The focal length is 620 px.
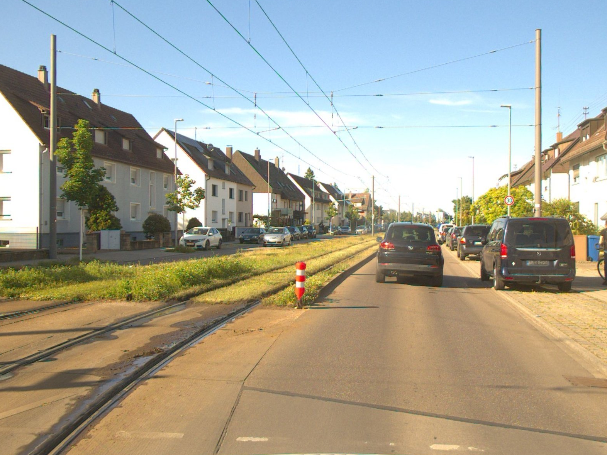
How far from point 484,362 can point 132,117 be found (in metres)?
58.7

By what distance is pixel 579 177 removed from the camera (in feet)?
149

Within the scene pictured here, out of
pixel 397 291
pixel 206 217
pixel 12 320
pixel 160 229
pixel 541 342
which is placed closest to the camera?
pixel 541 342

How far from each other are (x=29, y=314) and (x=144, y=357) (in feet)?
14.0

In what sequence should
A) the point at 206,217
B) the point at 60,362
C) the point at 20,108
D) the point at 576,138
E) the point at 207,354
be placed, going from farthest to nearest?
the point at 206,217
the point at 576,138
the point at 20,108
the point at 207,354
the point at 60,362

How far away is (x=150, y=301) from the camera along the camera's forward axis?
12082 millimetres

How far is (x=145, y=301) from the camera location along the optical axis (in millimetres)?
12034

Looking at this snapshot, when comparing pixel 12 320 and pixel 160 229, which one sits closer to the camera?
pixel 12 320

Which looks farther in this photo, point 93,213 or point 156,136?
point 156,136

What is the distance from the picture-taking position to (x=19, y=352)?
7416 millimetres

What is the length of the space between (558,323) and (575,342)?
69.9 inches

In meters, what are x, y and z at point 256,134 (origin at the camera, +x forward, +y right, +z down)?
(28.92, -2.18, -4.11)

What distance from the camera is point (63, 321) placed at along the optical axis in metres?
9.76

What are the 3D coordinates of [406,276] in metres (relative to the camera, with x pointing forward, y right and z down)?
(16.71, 2.75, 1.26)

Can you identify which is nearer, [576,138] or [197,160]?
[576,138]

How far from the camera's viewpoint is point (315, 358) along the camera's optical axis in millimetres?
7299

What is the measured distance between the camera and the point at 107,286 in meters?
14.2

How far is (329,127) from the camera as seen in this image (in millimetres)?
28799

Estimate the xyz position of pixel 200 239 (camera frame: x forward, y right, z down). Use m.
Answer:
(40.06, -6.63, 0.72)

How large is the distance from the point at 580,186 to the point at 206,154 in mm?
45757

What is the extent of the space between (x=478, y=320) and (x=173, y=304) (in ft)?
18.8

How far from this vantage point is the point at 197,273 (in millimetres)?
14931

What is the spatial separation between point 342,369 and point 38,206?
36.2 m
